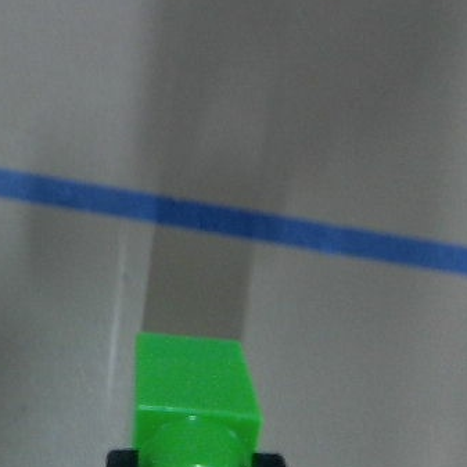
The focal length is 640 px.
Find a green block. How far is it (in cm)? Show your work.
Location: (198, 416)
Opposite edges: (136, 403), (257, 403)
Span in pixels = 257 - 136 = 121 px
Actual span ≈ 2.9 cm
Depth = focal length · actual span / span in pixels = 640 · 2.9 / 121 = 15.3 cm
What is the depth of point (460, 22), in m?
0.22
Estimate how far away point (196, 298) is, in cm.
22.8
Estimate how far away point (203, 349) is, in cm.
17.3
